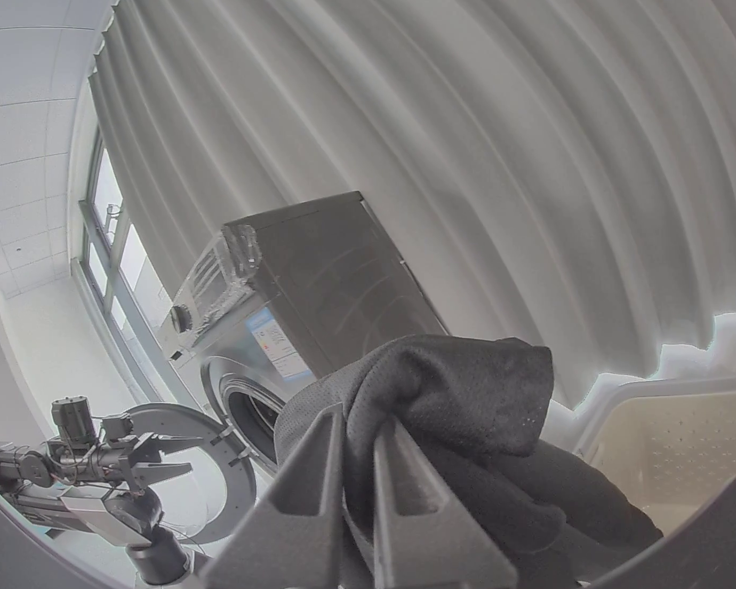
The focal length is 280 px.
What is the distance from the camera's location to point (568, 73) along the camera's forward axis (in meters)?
0.395

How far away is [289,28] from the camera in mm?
576

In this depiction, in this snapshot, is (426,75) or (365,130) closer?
(426,75)

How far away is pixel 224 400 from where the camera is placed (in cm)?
58.9

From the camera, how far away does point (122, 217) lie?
70.15 inches

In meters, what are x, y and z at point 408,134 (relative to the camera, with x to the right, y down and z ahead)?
(0.097, -0.370, 0.576)

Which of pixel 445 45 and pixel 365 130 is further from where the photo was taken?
pixel 365 130

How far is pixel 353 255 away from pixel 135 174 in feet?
4.412

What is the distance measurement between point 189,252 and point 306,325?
0.997 meters

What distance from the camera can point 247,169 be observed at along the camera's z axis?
856mm

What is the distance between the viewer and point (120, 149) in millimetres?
1027

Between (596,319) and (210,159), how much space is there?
1.351 meters

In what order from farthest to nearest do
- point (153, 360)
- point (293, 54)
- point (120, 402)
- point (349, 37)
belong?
point (120, 402)
point (153, 360)
point (293, 54)
point (349, 37)

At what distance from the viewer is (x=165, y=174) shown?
95.8cm

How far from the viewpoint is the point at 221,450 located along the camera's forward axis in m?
0.630

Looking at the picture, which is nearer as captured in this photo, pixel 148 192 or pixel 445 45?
pixel 445 45

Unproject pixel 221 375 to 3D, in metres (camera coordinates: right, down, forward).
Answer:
(-0.316, 0.182, 0.552)

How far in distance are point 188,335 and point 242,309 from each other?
240mm

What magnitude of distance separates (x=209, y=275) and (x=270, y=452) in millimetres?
523

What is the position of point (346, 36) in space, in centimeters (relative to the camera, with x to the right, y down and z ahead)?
(-4.6, -60.0, 48.0)

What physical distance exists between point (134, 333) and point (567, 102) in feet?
11.071

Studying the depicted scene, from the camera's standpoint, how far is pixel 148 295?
217.4 centimetres

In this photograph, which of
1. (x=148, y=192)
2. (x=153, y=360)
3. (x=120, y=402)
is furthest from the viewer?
(x=120, y=402)
